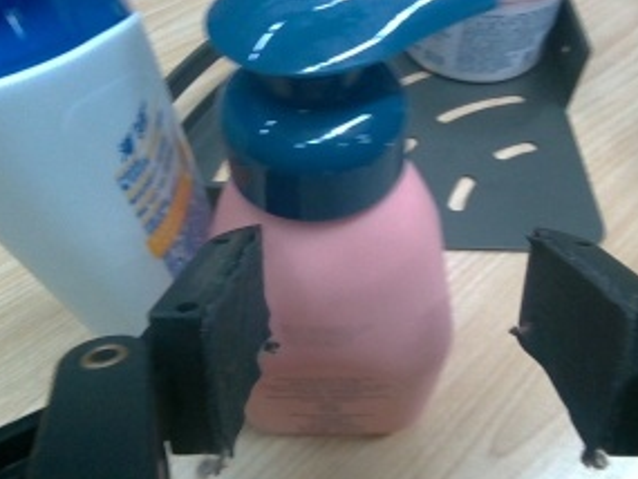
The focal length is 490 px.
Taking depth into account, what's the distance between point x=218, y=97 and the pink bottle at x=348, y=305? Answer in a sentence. The distance separating point x=218, y=97 and the pink bottle at x=348, y=305 is roughly 8 inches.
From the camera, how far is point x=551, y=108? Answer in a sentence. Point x=551, y=108 appears at a camera distance of 11 inches.
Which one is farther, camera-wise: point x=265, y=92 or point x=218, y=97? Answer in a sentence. Between point x=265, y=92 and point x=218, y=97, the one lying at greater depth is point x=218, y=97.
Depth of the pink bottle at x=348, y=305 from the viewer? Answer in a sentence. The depth of the pink bottle at x=348, y=305 is 4 inches.
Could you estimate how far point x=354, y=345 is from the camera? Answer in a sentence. From where the picture was taken, point x=354, y=345 is about 5 inches away.
